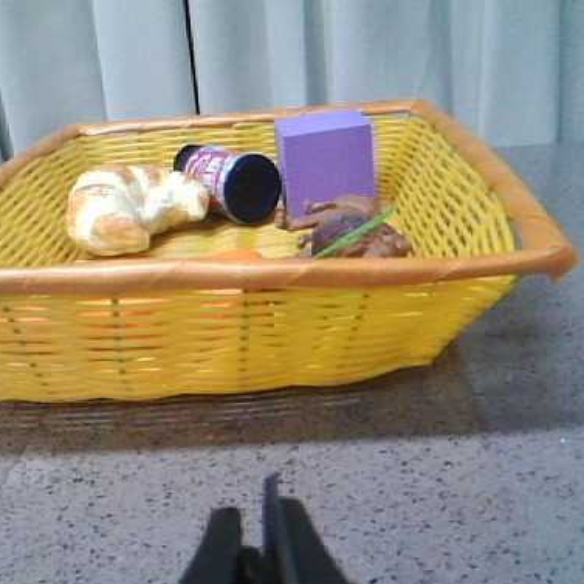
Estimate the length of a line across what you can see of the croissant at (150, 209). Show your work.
Physical size ~ 9.1 cm
Opposite edges: (68, 209), (206, 209)
Size in the image = 206 - 68 = 138 px
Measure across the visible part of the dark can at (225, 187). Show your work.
Physical size ~ 4.1 cm
Opposite edges: (221, 212), (232, 151)
Size in the image = sqrt((232 - 221)**2 + (212 - 151)**2) = 62 px
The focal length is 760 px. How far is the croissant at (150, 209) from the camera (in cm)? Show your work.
Depth = focal length * physical size / size in the image = 760 * 9.1 / 138 = 50.1 cm
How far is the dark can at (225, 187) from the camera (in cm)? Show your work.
Depth = focal length * physical size / size in the image = 760 * 4.1 / 62 = 50.3 cm
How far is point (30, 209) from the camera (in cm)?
49.3
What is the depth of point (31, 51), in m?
0.716
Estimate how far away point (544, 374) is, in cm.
32.5
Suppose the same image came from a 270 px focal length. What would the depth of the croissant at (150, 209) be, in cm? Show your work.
Depth = focal length * physical size / size in the image = 270 * 9.1 / 138 = 17.8 cm
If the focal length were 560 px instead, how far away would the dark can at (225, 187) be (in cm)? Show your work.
Depth = focal length * physical size / size in the image = 560 * 4.1 / 62 = 37.0 cm
